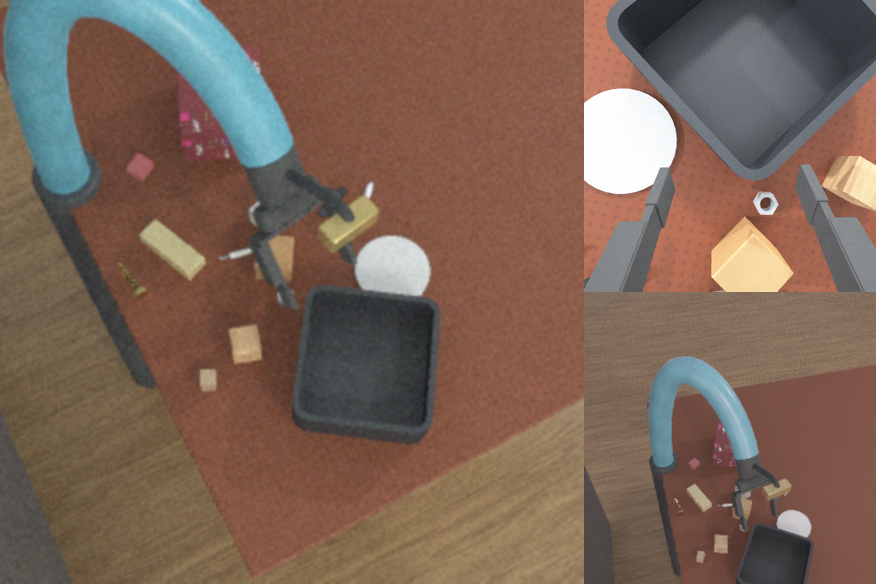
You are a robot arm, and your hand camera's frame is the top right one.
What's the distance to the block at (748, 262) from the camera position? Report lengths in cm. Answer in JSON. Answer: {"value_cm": 15.3}
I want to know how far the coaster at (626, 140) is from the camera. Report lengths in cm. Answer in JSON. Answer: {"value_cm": 18.8}
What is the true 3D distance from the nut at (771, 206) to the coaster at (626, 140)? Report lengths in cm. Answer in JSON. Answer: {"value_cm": 14.8}
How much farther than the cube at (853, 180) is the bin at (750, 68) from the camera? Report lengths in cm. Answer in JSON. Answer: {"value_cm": 2.9}
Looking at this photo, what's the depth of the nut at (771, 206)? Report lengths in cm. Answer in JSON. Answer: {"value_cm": 19.5}
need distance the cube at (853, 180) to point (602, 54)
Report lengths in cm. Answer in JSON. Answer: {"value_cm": 25.2}
